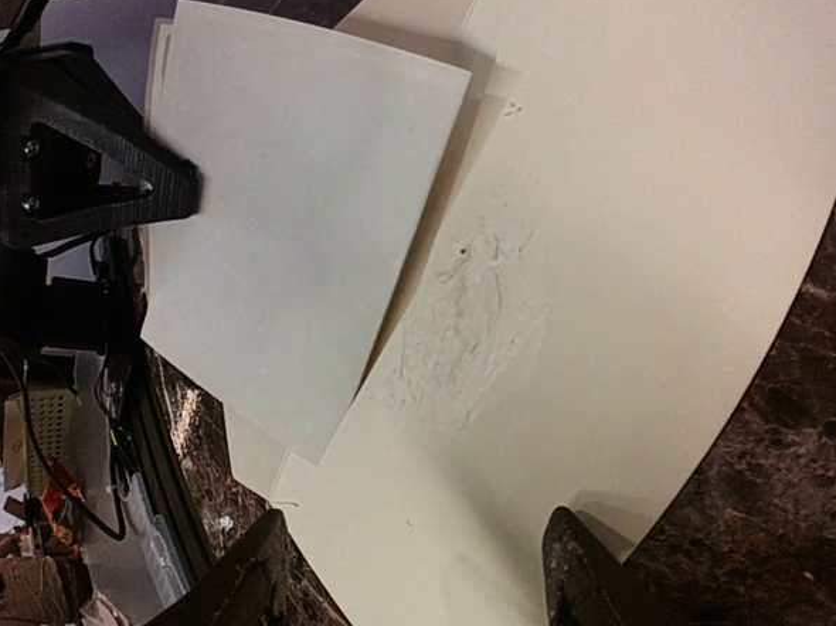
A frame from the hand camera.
If the envelope at pixel (655,201) were picked up and set down at the letter at pixel (294,214), it would have traveled across the image to the left.
toward the letter at pixel (294,214), the camera-relative depth direction for the envelope at pixel (655,201): farther
